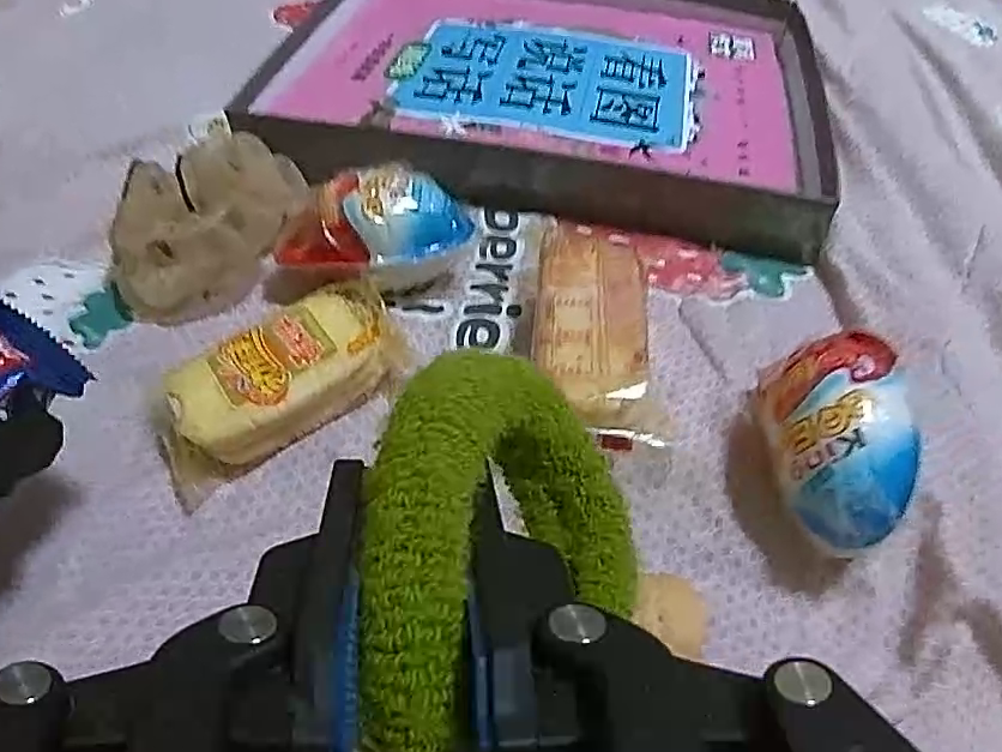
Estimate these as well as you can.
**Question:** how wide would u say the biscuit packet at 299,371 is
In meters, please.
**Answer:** About 0.043 metres

